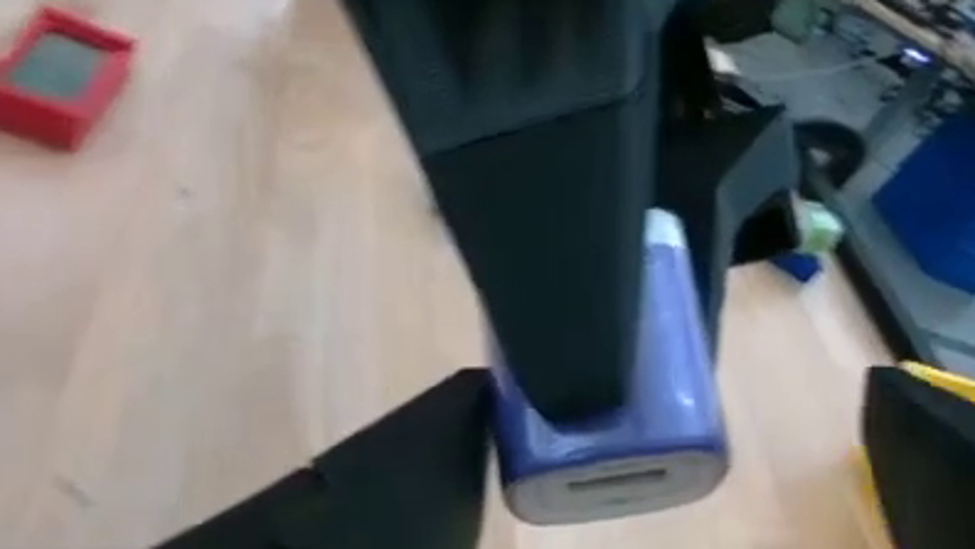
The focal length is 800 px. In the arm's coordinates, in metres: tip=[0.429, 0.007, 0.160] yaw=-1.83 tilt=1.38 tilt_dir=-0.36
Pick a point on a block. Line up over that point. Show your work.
Block: pixel (621, 419)
Going straight down, the gripper lands at: (677, 395)
Error right in the picture ~ -0.011 m
Error up in the picture ~ -0.013 m
Picture right, in the arm's axes = (cos(yaw), sin(yaw)) = (cos(-1.83), sin(-1.83)) = (-0.256, -0.967)
Picture up, in the arm's axes = (-sin(yaw), cos(yaw)) = (0.967, -0.256)
Move = error right * picture right + error up * picture up = -0.011 * (-0.256, -0.967) + (-0.013) * (0.967, -0.256) = (-0.010, 0.014) m
New position = tip + move = (0.429, 0.007) + (-0.010, 0.014) = (0.419, 0.021) m
Length of the move = sqrt((-0.010)**2 + 0.014**2) = 0.017 m
Lined up before moving (within 0.02 m)? 0.017 < 0.02, so yes
